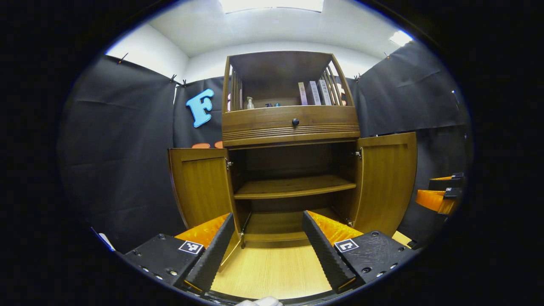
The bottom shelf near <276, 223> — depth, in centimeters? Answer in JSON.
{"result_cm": 71.5}
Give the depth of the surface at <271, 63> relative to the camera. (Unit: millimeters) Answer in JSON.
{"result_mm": 591}
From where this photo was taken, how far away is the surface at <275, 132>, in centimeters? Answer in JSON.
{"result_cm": 47.8}
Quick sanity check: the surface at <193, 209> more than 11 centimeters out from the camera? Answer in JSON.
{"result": true}
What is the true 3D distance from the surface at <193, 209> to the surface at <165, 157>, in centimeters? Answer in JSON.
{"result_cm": 78.9}
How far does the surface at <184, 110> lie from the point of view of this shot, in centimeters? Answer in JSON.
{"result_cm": 92.1}
